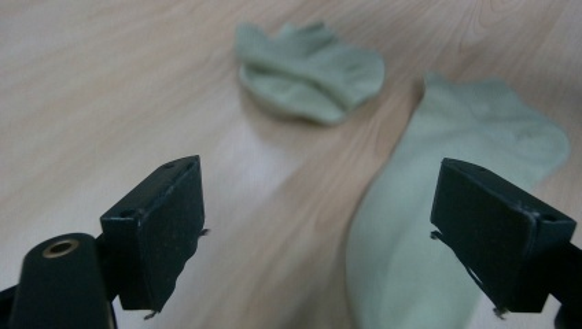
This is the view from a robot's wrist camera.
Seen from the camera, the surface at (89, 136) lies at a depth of 16.6 centimeters.
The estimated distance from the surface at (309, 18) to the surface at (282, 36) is 3.8 centimeters.
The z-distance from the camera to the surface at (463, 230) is 8.5 centimeters.
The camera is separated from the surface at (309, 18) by 23.8 centimeters.
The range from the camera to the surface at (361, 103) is 19.4 centimeters.
